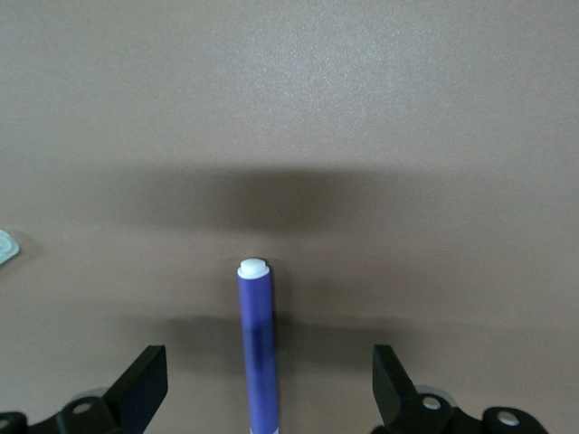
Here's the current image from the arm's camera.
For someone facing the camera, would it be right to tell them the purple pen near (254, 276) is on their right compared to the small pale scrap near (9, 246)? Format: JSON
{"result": "no"}
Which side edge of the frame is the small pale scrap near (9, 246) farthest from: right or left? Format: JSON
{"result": "right"}
